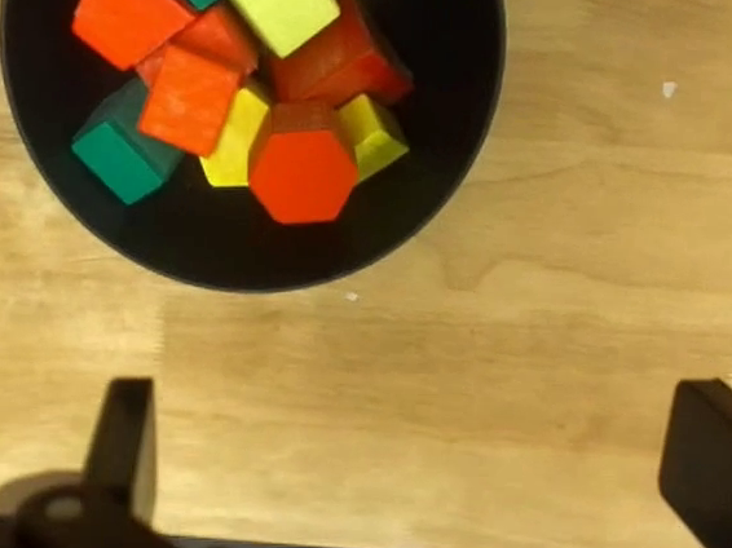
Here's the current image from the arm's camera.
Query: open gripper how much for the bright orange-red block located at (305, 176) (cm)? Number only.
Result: 3.8
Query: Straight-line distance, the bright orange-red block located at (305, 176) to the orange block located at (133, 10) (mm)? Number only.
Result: 84
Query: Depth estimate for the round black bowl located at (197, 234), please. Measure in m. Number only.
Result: 0.377
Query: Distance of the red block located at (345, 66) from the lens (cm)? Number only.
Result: 34.3
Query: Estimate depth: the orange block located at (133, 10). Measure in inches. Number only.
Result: 13.0
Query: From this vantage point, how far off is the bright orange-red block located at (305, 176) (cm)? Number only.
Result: 35.1
